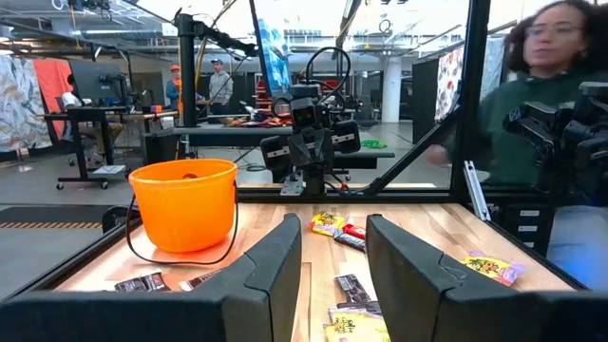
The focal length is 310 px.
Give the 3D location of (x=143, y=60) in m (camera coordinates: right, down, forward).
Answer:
(-2.793, -1.952, 5.236)

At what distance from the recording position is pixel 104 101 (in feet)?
12.57

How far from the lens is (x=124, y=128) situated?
504.3 cm

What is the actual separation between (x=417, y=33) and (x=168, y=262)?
5429mm

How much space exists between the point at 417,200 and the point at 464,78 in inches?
12.00

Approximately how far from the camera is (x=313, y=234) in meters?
0.60

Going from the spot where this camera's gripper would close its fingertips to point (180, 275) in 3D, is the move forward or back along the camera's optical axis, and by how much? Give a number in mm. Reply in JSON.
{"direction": "forward", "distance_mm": 350}

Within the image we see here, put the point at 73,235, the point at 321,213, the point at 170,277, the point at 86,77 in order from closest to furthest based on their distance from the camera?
the point at 170,277 < the point at 321,213 < the point at 73,235 < the point at 86,77

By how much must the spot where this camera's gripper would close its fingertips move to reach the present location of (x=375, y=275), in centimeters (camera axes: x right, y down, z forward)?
(1.1, 1.2, -1.5)

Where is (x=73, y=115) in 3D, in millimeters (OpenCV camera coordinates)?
(-2764, -696, 3609)

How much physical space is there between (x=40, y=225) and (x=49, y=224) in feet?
0.23

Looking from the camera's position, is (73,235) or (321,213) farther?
(73,235)

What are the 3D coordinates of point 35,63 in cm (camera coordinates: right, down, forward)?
(-431.5, -176.5, 484.7)

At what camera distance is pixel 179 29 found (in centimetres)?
107.7

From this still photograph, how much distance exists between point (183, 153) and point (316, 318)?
97.7 cm

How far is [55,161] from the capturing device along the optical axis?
5.17m

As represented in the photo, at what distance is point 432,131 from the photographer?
734 mm

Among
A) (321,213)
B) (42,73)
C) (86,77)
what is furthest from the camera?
(42,73)

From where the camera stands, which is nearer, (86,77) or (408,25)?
(86,77)

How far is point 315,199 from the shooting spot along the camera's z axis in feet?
2.54

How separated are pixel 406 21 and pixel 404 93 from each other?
1202mm

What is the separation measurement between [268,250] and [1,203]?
4.60 metres

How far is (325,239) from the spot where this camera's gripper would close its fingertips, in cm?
47.7

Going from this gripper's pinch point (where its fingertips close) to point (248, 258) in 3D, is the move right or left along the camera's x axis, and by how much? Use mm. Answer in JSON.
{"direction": "left", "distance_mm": 24}

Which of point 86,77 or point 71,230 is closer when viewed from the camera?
point 71,230

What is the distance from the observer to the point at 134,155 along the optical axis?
5.04 m

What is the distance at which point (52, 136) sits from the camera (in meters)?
5.15
